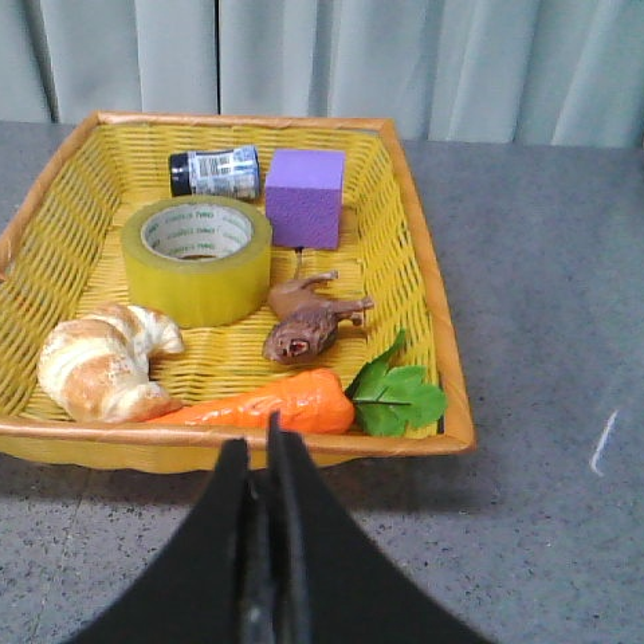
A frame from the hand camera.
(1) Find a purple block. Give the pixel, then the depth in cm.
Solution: (305, 197), 51.7cm
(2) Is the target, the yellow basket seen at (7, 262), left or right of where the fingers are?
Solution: left
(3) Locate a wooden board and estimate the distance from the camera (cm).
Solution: No wooden board in view.
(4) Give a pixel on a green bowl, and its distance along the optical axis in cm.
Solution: Not in this picture.
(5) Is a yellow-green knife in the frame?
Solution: No.
